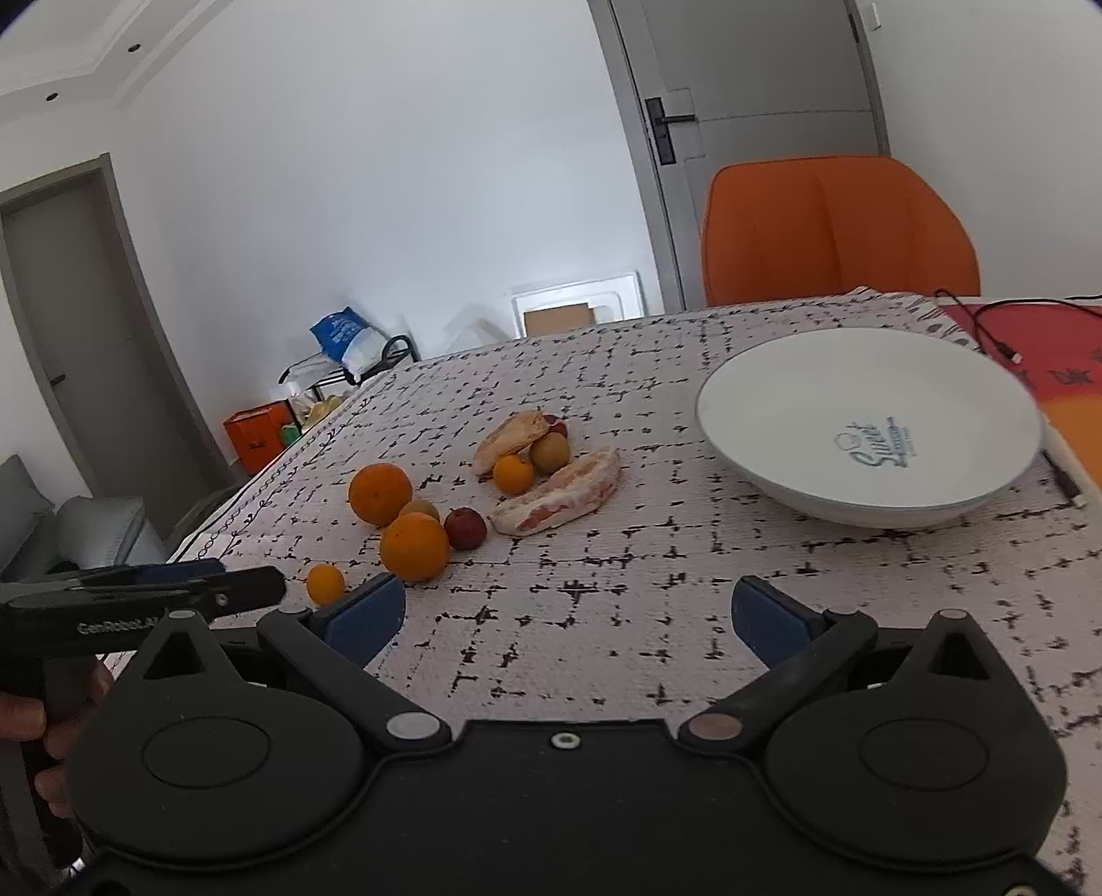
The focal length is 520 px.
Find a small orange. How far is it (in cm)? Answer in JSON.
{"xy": [414, 548], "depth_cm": 25.8}
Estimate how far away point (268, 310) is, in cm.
204.4
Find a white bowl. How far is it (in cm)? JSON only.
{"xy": [859, 427], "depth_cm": 27.9}
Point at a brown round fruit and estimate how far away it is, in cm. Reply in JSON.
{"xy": [465, 527], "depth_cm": 28.1}
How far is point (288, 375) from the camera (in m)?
1.958
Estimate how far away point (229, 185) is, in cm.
172.5
